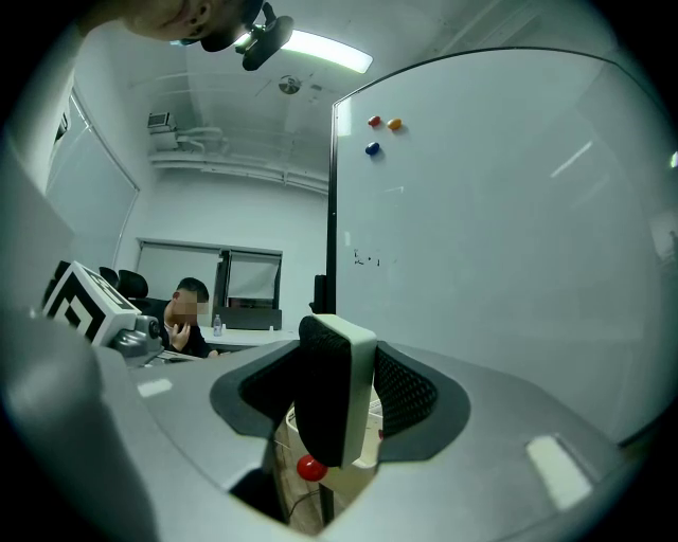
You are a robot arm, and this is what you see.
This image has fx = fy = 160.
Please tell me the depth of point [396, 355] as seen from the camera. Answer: About 7.2cm
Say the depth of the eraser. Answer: About 7.6cm
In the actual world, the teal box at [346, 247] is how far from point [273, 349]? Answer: Not in this picture
